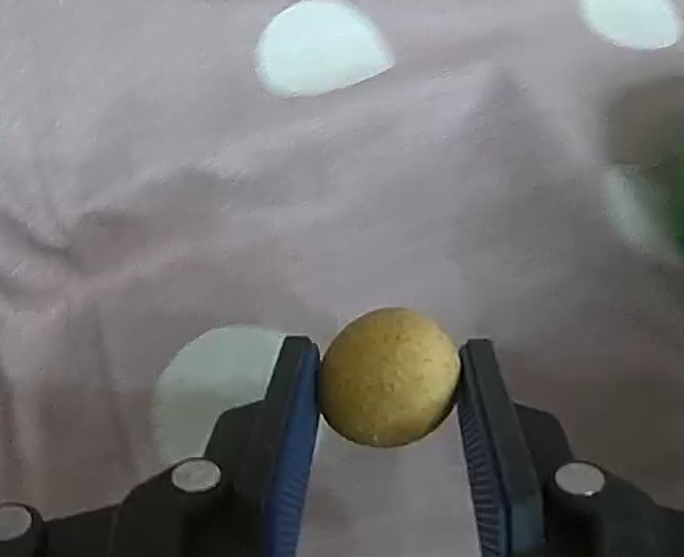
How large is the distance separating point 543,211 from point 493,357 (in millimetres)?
157

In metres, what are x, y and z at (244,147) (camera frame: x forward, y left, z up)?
(0.269, 0.043, 0.056)

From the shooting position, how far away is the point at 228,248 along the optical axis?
0.908ft

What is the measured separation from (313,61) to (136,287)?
0.462 feet

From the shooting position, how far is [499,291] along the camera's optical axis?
0.826 feet

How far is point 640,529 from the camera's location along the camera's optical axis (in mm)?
67

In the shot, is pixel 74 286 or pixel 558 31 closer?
pixel 74 286

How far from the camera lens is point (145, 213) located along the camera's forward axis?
0.871 feet

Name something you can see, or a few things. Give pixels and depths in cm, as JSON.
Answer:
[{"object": "tan speckled fruit", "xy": [390, 389], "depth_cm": 10.8}, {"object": "pink spotted blanket", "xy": [86, 197], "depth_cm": 25.7}]

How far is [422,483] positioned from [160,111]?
0.193 m

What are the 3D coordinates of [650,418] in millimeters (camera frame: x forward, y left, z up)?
(208, -111, -54)

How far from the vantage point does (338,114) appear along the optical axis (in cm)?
27.7

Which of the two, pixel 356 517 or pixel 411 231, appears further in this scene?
pixel 411 231

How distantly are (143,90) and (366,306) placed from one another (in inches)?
5.58

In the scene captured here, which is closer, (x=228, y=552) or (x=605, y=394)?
(x=228, y=552)

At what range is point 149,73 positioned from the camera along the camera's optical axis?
27.5 centimetres

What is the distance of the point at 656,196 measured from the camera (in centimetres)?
24.0

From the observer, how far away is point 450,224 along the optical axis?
0.268 meters
